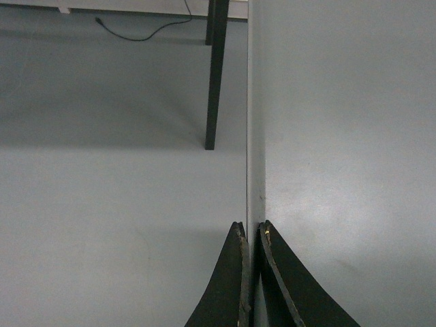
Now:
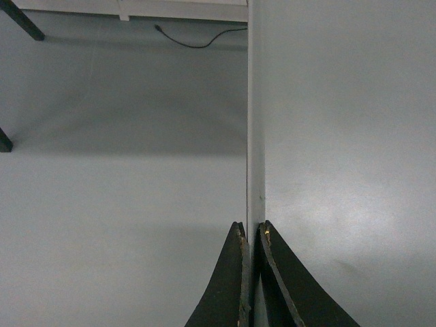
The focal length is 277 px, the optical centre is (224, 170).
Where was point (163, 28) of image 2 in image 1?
[103, 20]
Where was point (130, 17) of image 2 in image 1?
[70, 9]
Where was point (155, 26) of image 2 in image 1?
[96, 18]
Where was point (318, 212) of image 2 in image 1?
moved
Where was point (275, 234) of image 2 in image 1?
on the gripper
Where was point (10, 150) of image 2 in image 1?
out of view
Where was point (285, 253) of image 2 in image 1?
on the gripper
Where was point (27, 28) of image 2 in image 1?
out of view
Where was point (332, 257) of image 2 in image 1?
moved
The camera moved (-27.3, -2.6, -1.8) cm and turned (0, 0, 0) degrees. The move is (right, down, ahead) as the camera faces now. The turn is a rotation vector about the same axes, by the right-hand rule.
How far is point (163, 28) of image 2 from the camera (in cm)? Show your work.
Same point in image 1: (103, 20)
Lens distortion: small
Corrected for the turn = (103, 20) rotated by (0, 0, 0) degrees = (103, 20)
Shift in x = 103 - 163 = -60 px
Pixels from centre = 103 - 224 = -121 px
Depth = (focal length * move right - pixels from centre * move ahead) / shift = (277 * (-27.3) - (-121) * (-1.8)) / (-60) = (-7562.1 - 217.8) / (-60) = -7779.9 / (-60) = 129.7 cm
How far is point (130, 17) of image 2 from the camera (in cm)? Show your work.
Same point in image 1: (70, 9)
Lens distortion: small
Corrected for the turn = (70, 9) rotated by (0, 0, 0) degrees = (70, 9)
Shift in x = 70 - 130 = -60 px
Pixels from centre = 70 - 224 = -154 px
Depth = (focal length * move right - pixels from centre * move ahead) / shift = (277 * (-27.3) - (-154) * (-1.8)) / (-60) = (-7562.1 - 277.2) / (-60) = -7839.3 / (-60) = 130.7 cm
